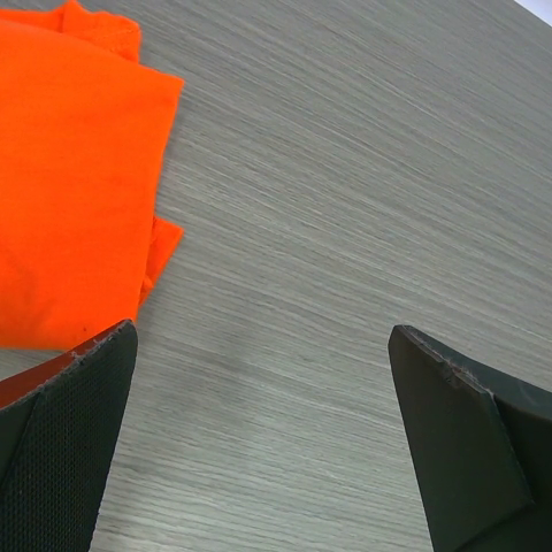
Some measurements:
1. how much further forward from the gripper tips to the orange t-shirt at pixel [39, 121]
(Unit: centimeters) Roughly is fine.
13 cm.
2. To get my fingers lined up with the orange t-shirt, which way and how far do I move sideways in centimeters? Roughly is fine.
12 cm left.
